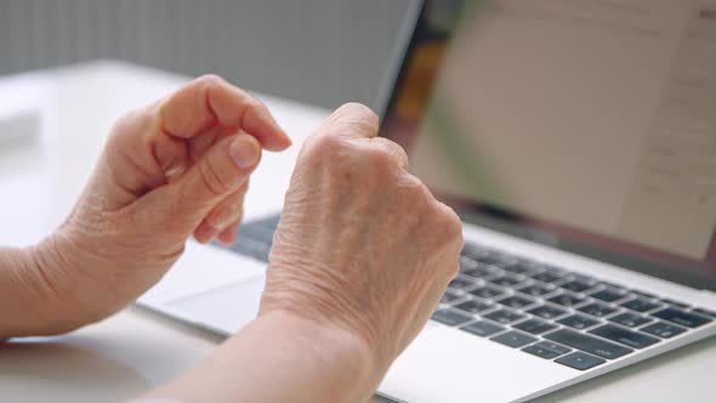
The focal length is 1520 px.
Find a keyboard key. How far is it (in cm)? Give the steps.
Position in the image: (587, 344)
Edge pixels: (546, 334), (632, 351)
Size in the image = sqrt((632 - 546)^2 + (351 - 334)^2) = 88 px
True size: about 3.4 cm
Distance = focal length * true size / size in the image = 1520 * 3.4 / 88 = 58.7 cm
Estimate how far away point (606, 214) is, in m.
0.69
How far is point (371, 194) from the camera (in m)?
0.52
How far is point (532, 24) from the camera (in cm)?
73.2
